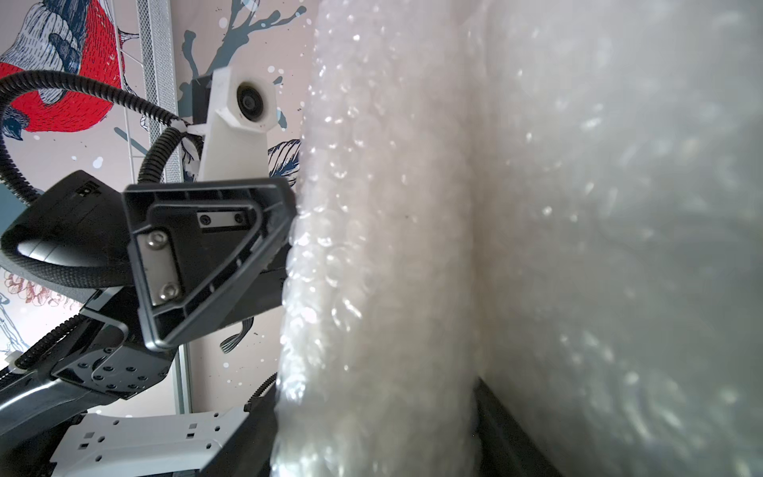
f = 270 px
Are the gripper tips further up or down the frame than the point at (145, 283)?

The gripper tips are further down in the frame.

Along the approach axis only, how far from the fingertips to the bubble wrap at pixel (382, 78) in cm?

1.9 cm forward.

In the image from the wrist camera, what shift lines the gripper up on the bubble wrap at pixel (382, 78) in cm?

The offset is 0.0 cm to the right and 9.1 cm up.

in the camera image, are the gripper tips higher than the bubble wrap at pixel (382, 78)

No.

